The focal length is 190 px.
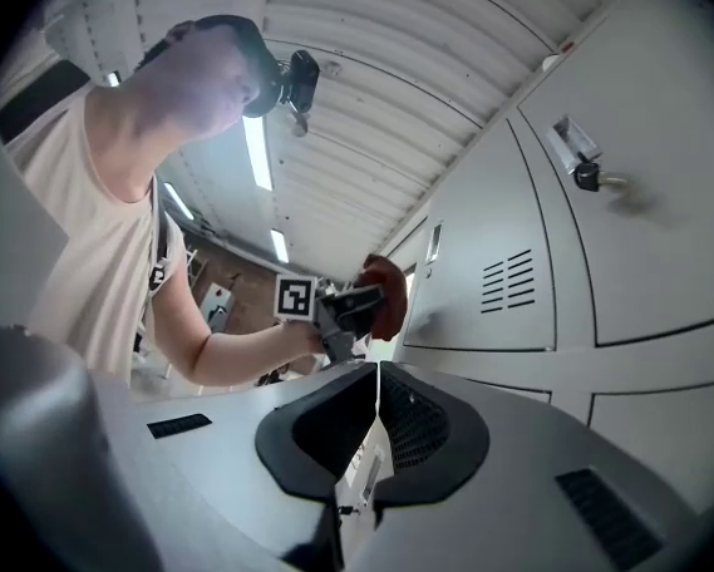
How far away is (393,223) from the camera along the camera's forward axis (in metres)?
2.19

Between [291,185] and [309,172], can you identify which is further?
[291,185]

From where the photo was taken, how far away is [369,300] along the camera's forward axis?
0.930 feet

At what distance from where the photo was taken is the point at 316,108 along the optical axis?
3.758 ft

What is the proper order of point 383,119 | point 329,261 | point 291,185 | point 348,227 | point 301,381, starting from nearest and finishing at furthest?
1. point 301,381
2. point 383,119
3. point 291,185
4. point 348,227
5. point 329,261

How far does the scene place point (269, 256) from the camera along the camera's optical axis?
466.5 cm

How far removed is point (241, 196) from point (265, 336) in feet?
11.29

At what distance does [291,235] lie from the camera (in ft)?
11.29

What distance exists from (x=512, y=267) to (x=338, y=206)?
7.730 ft

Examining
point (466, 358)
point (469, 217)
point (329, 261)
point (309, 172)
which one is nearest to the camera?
point (466, 358)

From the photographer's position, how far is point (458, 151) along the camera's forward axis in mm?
1109

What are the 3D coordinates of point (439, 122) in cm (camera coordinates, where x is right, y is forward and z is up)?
(56.3, 97.2, 113.6)

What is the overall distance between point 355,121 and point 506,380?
1733mm

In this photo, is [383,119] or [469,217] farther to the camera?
[383,119]

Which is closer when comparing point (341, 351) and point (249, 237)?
point (341, 351)

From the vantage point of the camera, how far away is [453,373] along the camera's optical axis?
0.627 ft

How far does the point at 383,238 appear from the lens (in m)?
2.57

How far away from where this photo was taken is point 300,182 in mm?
2057

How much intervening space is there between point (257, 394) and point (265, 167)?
204.6cm

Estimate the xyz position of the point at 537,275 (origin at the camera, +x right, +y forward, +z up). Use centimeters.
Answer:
(16.3, 12.9, 0.7)

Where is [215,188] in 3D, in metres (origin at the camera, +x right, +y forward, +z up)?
(-2.662, 2.829, 1.735)

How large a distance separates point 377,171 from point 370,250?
1483 millimetres

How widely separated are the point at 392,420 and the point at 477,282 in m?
0.19
